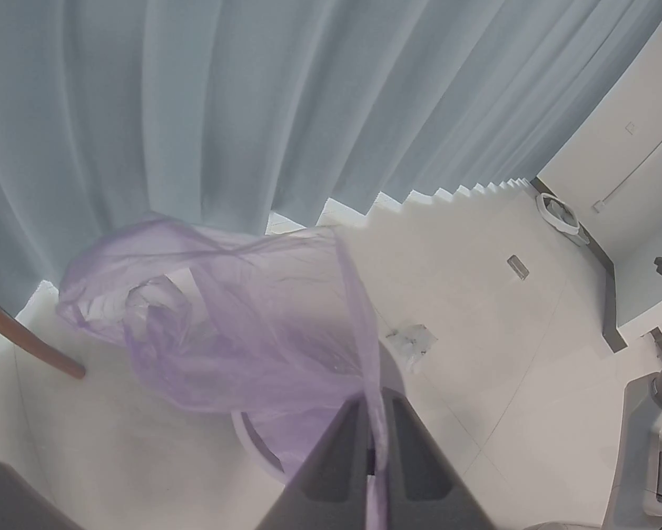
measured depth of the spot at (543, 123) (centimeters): 102
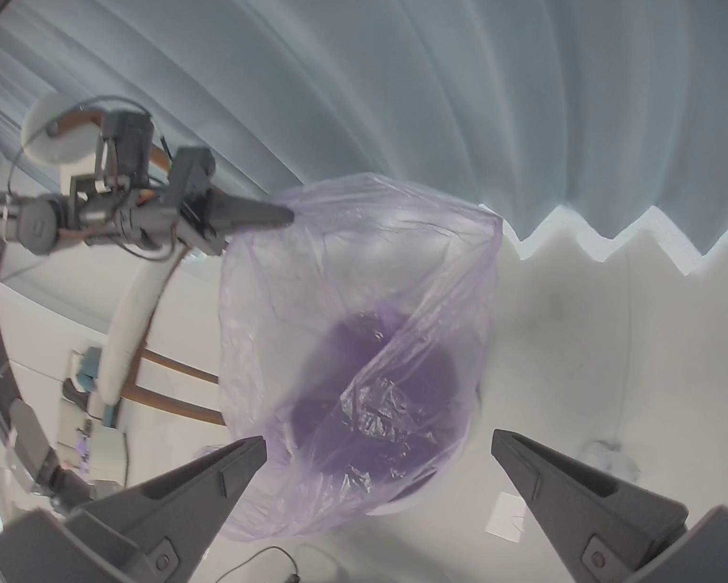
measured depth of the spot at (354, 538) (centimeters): 35
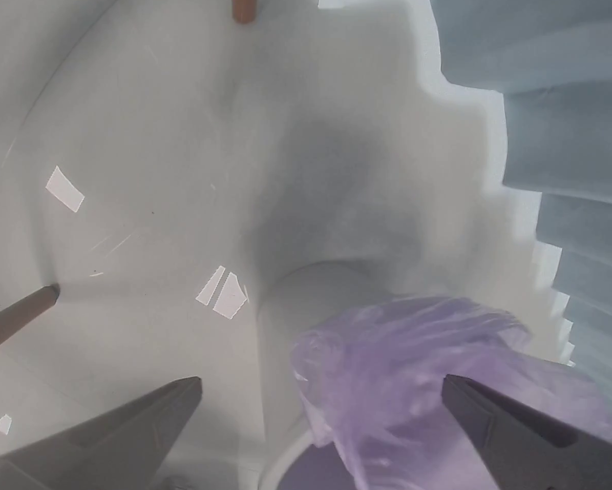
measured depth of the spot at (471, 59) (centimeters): 26
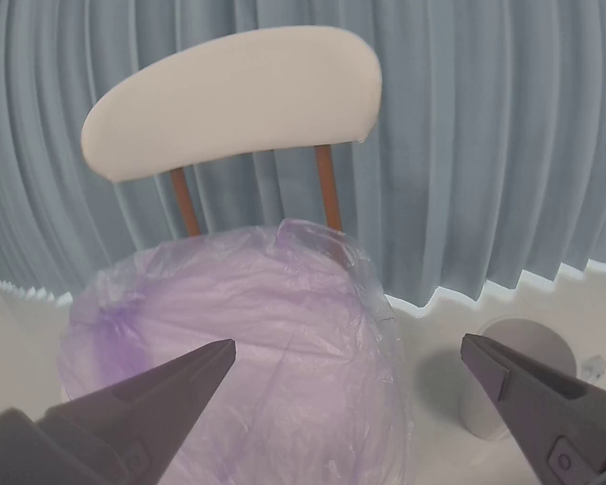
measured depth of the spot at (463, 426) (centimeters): 43
